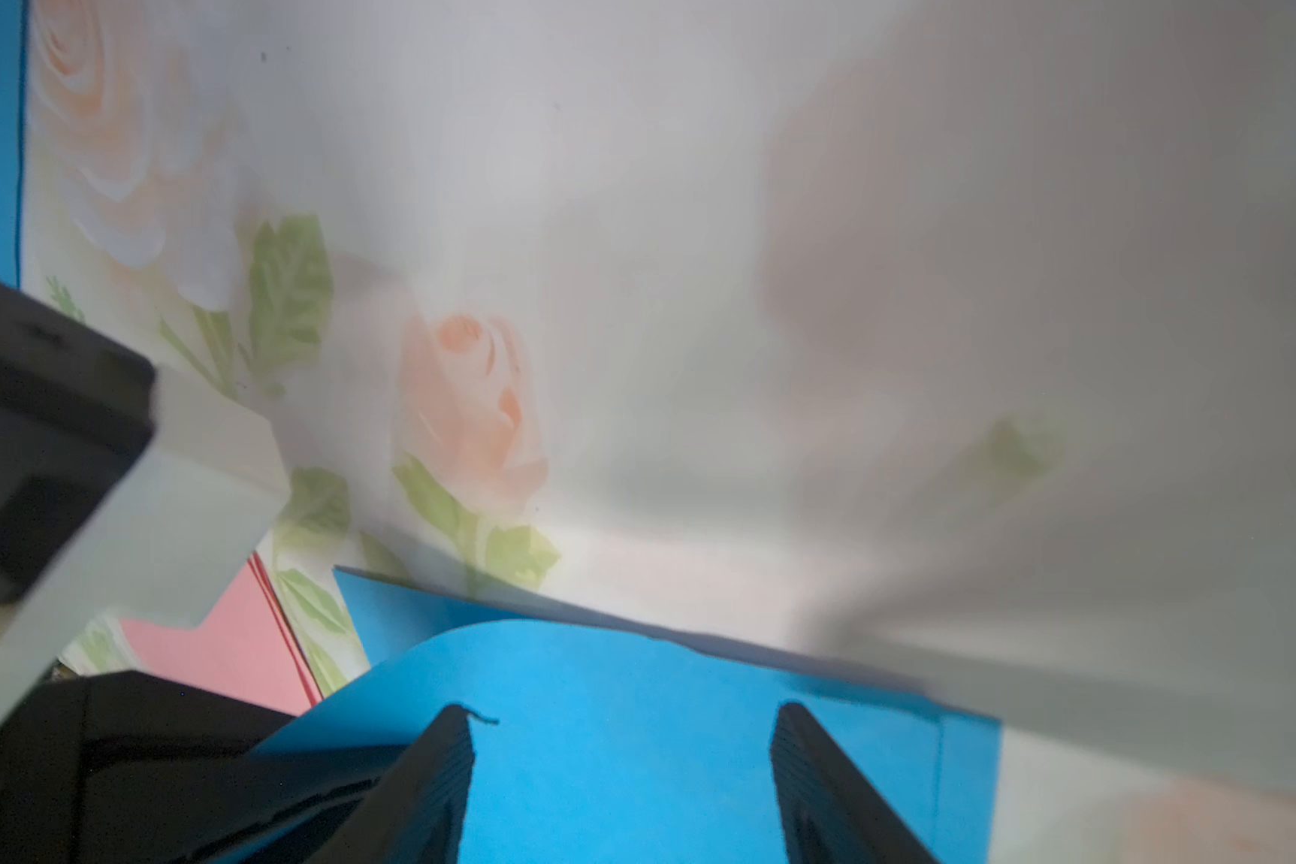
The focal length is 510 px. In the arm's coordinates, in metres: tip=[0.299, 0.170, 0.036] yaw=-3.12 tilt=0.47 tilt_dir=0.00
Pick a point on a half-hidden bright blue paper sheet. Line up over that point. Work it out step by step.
Half-hidden bright blue paper sheet: at (622, 762)
Going straight down, the gripper lands at: (676, 625)
Gap right in the picture ≈ -0.013 m
Gap up in the picture ≈ -0.052 m
Picture right, in the arm's axes = (cos(yaw), sin(yaw)) = (cos(-3.12), sin(-3.12)) = (-1.000, -0.022)
Picture up, in the arm's axes = (-sin(yaw), cos(yaw)) = (0.022, -1.000)
Move = gap right × picture right + gap up × picture up = -0.013 × (-1.000, -0.022) + (-0.052) × (0.022, -1.000) = (0.012, 0.052) m
New position = tip + move = (0.299, 0.170) + (0.012, 0.052) = (0.311, 0.222) m
Length of the move = √(0.012² + 0.052²) = 0.053 m
Lined up before the move (within 0.02 m)? 0.053 ≥ 0.02, so no
